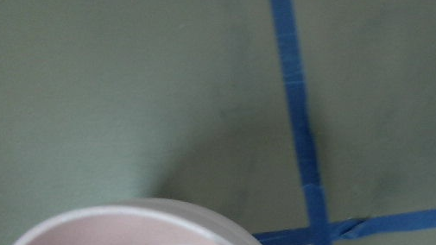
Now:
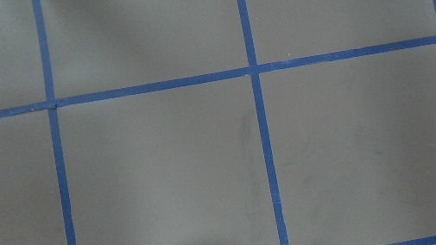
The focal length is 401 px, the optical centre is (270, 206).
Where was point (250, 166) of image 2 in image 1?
out of view
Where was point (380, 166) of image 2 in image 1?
out of view
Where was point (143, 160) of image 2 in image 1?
out of view
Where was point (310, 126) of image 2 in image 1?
out of view
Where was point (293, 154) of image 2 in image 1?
out of view
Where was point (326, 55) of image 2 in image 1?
out of view
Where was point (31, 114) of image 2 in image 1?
out of view
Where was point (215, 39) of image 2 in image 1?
out of view
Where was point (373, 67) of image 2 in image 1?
out of view
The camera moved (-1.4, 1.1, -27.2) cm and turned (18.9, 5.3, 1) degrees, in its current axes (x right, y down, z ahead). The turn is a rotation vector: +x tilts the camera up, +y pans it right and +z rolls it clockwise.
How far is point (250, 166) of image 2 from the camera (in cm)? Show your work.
In image 1: out of view, so can't triangulate
Estimated depth ~ 47.0 cm
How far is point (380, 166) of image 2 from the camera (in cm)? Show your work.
In image 1: out of view, so can't triangulate
Estimated depth ~ 47.3 cm
